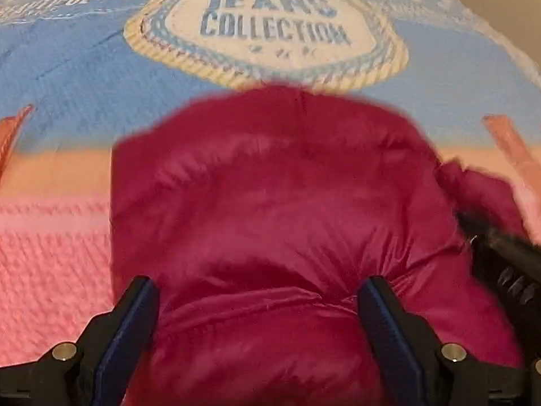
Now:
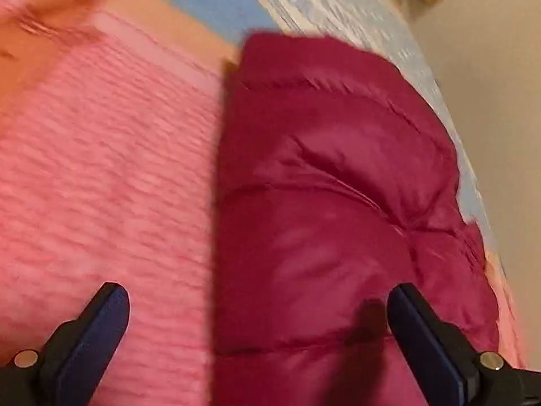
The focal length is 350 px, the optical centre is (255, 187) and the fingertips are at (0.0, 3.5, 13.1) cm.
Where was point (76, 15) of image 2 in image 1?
out of view
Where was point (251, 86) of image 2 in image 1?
[117, 218]
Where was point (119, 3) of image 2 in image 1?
[10, 188]
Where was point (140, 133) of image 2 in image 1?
[45, 322]
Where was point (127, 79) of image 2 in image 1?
[26, 270]
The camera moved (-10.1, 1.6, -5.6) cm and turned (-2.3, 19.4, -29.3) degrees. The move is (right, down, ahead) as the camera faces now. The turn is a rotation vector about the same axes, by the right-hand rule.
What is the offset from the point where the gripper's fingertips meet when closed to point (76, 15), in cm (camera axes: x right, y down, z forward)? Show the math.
Match in image 1: out of view, so can't triangulate
Depth by eye ≈ 14.8 cm
Right of the camera ≈ -9.3 cm
Down from the camera ≈ -8.9 cm
From the fingertips = (right, down, depth) − fingertips = (-9.3, -8.9, 14.8) − (0.0, 3.5, 13.1) = (-9.3, -12.4, 1.7) cm
Between the fingers? no
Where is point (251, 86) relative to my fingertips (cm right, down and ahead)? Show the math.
Match in image 1: (117, 218)
Lens distortion: small
With the camera's turn undone = (117, 218) rotated by (2.3, -19.4, 29.3) degrees = (-36, 87)
Disparity in x = -36 − 251 = -287 px
Pixels from centre = -36 − 255 = -291 px
Depth = (focal length × move right − pixels from centre × move ahead) / disparity = (350 × (-10.1) − (-291) × (-5.6)) / (-287) = (-3535 − 1629.6) / (-287) = -5164.6 / (-287) = 18.0 cm
Right of the camera ≈ -0.2 cm
Down from the camera ≈ -5.4 cm
From the fingertips = (right, down, depth) − fingertips = (-0.2, -5.4, 18.0) − (0.0, 3.5, 13.1) = (-0.2, -8.9, 4.9) cm
Between the fingers? no
